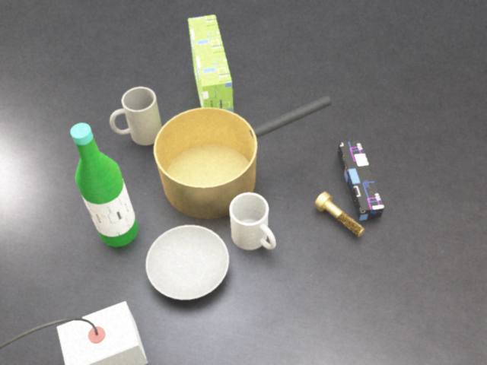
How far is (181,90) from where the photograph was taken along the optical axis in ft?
4.37

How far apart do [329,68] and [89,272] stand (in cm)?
74.6

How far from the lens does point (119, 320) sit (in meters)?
0.90

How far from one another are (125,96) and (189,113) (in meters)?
0.15

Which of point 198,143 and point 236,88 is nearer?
point 198,143

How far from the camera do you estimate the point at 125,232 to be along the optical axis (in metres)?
1.06

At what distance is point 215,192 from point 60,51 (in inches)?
26.07

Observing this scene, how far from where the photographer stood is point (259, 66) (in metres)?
1.37

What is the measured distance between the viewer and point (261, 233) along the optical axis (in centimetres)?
104.3

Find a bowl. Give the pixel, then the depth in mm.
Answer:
(187, 261), 1059 mm

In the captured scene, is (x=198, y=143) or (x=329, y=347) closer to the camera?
(x=329, y=347)

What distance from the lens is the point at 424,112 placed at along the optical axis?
1.28m

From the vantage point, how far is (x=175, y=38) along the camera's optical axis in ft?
4.72

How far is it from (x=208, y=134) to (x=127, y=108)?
17.8cm

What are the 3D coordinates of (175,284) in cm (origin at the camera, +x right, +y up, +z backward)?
(-12.6, -19.0, -103.2)

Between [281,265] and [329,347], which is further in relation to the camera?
[281,265]

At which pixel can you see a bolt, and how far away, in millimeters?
(337, 213), 1090 millimeters

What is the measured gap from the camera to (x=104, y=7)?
152.0 centimetres

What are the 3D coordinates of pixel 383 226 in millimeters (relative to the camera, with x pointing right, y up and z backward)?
(277, -87, -1103)
